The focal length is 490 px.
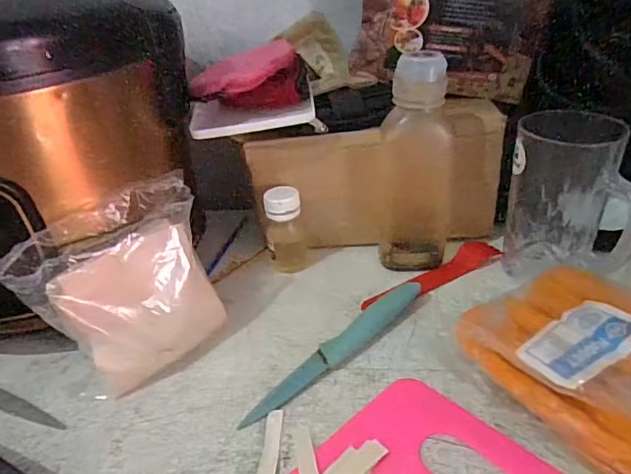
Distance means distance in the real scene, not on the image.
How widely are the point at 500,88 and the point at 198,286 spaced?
1.061ft

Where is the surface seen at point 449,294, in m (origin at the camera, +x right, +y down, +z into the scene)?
(0.117, 0.050, 0.426)

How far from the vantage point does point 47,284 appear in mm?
312

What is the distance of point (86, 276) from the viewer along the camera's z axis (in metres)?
0.323

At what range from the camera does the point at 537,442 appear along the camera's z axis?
0.986 ft

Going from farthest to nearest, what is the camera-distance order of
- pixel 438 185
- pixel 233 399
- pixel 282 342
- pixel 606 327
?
pixel 438 185, pixel 282 342, pixel 233 399, pixel 606 327

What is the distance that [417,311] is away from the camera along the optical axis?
0.410 m

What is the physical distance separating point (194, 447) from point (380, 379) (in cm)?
13.3

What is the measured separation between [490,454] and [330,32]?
1.403 feet

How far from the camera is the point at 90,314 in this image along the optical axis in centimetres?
33.3

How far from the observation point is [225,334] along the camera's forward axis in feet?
1.296

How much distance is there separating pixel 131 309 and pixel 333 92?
26.8cm

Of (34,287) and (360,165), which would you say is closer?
(34,287)

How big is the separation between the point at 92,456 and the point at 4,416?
0.081 metres

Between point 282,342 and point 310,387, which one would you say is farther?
point 282,342

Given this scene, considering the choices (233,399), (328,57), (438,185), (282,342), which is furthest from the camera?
(328,57)

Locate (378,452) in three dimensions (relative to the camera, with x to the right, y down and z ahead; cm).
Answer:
(3.8, 13.1, 29.8)

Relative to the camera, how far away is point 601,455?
258 millimetres

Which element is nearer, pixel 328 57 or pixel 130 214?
pixel 130 214

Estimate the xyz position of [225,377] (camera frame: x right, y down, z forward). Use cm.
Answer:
(-6.6, 10.3, 36.1)

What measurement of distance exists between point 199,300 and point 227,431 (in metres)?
0.104

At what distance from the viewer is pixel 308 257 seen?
19.23 inches

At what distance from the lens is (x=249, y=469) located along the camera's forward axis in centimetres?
29.8
